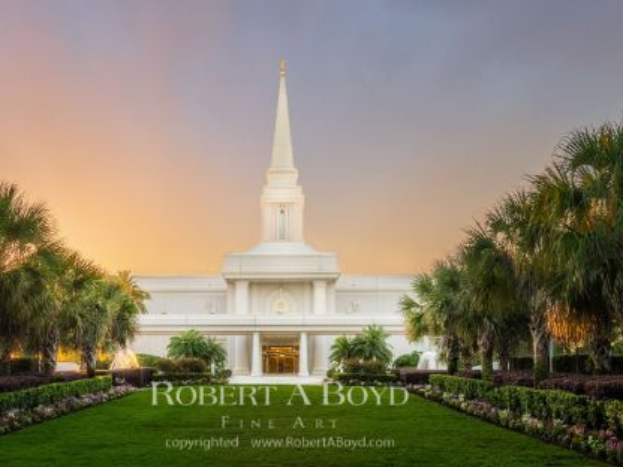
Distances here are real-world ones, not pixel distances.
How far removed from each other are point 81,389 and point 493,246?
13.6 m

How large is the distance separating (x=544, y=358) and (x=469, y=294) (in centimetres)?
450

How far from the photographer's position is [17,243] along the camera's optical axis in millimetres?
23042

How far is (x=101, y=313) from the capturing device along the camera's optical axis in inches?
1369

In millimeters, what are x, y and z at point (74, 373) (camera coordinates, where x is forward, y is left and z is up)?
(36449, 9344, -5514)

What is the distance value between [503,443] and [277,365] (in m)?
53.3

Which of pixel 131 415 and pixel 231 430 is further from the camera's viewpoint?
pixel 131 415

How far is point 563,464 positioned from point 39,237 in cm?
1438

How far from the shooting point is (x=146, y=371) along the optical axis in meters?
45.5

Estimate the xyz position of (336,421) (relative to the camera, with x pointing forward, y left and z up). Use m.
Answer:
(22.31, -0.59, -4.49)

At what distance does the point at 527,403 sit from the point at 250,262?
56.2 metres

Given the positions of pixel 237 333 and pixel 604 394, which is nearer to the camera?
pixel 604 394

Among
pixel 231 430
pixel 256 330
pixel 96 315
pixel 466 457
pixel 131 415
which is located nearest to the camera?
pixel 466 457

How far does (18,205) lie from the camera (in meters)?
22.7

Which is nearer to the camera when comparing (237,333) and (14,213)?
(14,213)

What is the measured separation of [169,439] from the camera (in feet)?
58.8

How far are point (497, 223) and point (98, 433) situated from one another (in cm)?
1103

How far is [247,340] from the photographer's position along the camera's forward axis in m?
70.9

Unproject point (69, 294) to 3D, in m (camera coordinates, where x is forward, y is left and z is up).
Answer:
(32.10, 8.39, -2.10)

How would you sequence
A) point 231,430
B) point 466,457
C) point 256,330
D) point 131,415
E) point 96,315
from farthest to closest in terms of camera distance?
point 256,330 → point 96,315 → point 131,415 → point 231,430 → point 466,457

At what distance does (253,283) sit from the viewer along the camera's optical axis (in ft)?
253

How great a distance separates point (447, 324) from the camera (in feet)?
108

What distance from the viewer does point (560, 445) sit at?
16930mm
